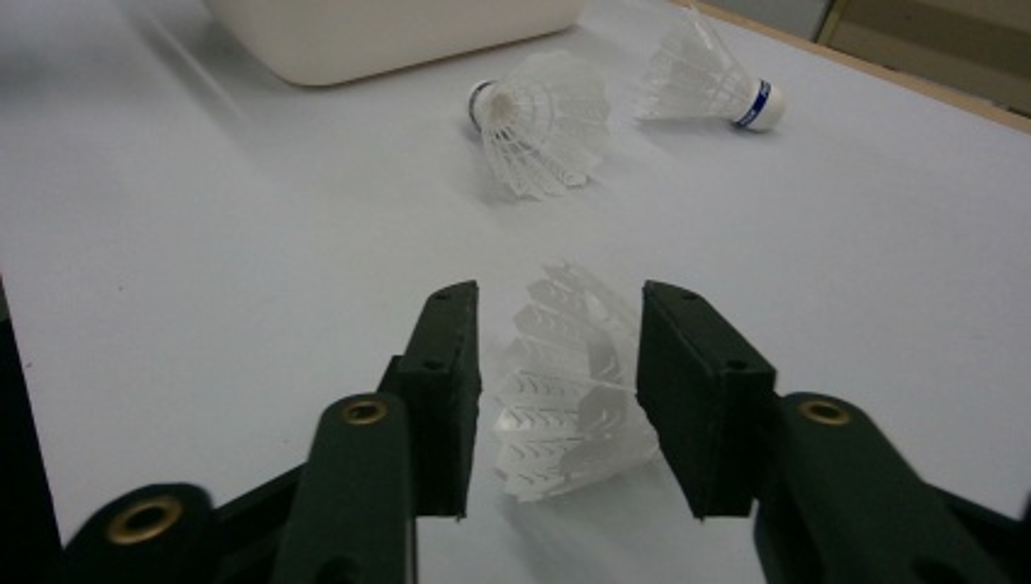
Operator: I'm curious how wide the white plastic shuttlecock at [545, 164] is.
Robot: 6.0 centimeters
